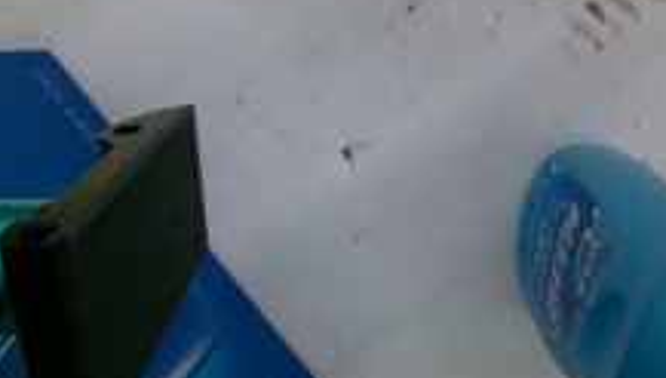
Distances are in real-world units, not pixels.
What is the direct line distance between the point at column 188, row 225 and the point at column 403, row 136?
225 millimeters
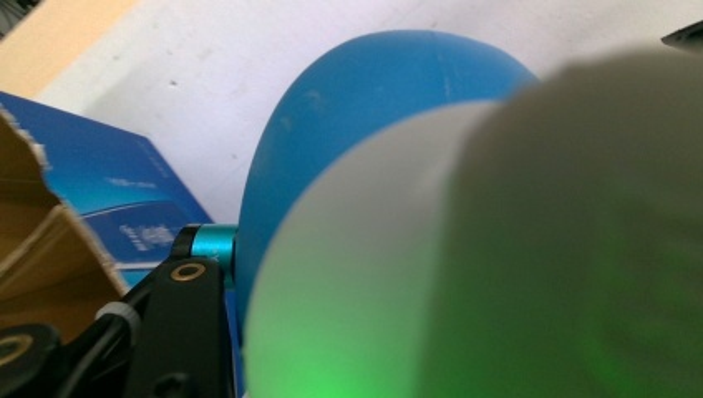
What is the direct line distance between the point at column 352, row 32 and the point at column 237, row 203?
207 millimeters
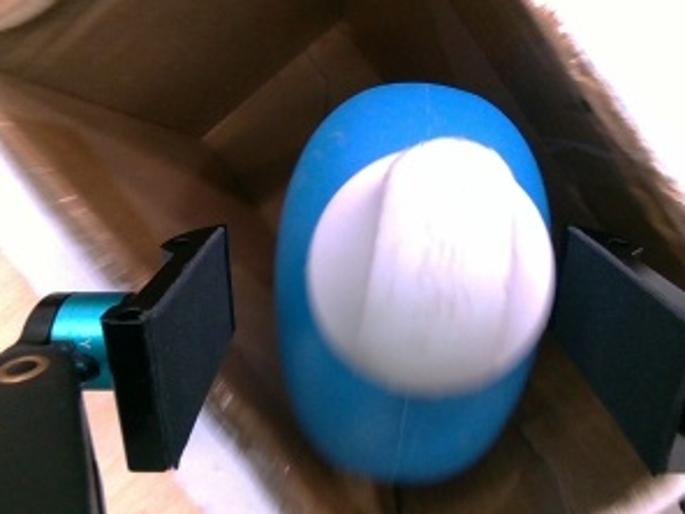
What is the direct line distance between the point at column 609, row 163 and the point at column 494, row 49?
36 millimeters
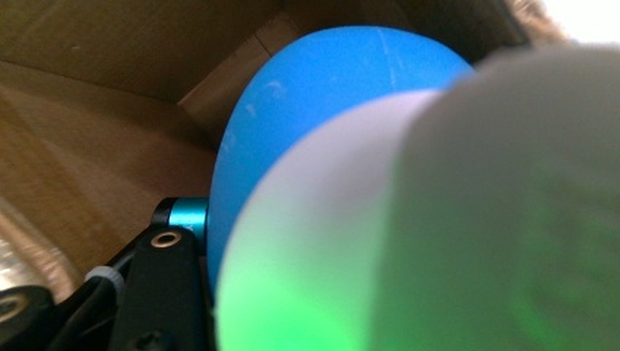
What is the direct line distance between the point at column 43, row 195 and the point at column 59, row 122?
31 millimeters
